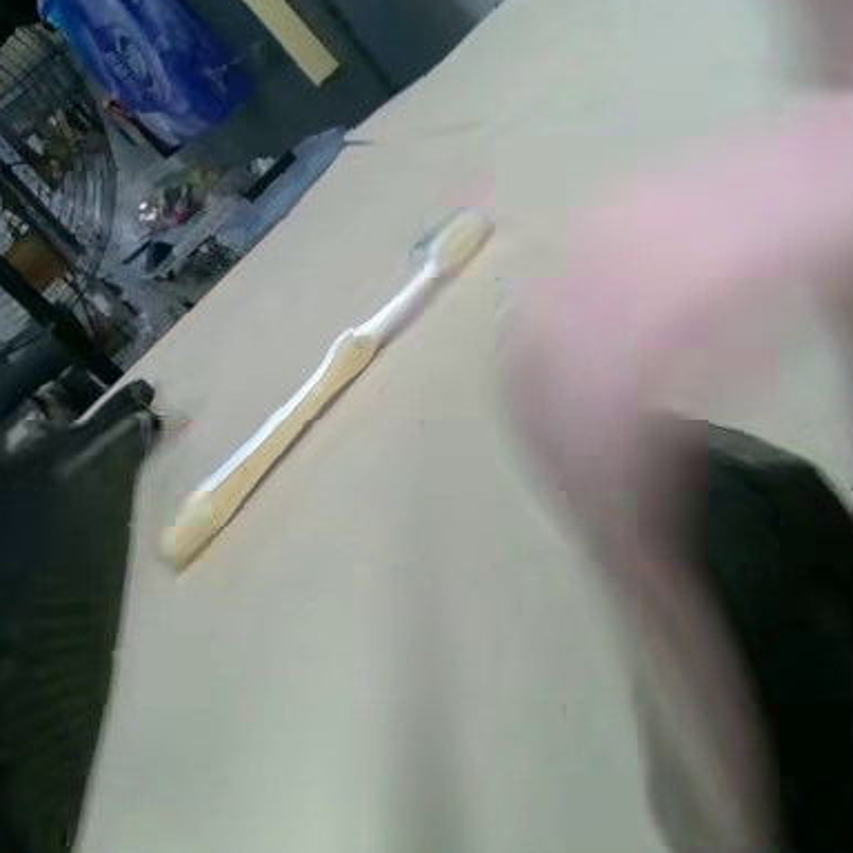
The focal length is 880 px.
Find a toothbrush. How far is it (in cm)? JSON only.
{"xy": [320, 387], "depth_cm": 33.3}
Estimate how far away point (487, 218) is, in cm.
36.7
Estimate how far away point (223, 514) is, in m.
0.327
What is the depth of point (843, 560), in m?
0.067
